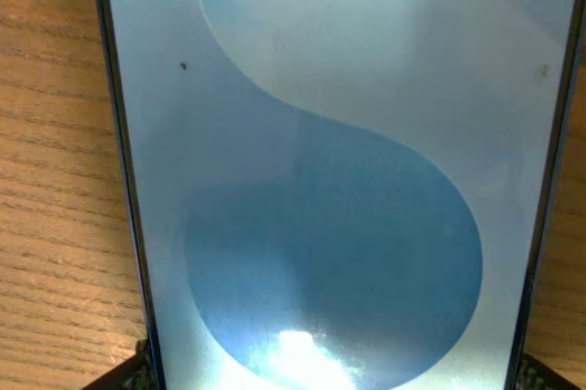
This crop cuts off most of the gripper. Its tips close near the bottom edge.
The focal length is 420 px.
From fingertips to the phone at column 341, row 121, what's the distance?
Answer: I'd put it at 5.8 centimeters.
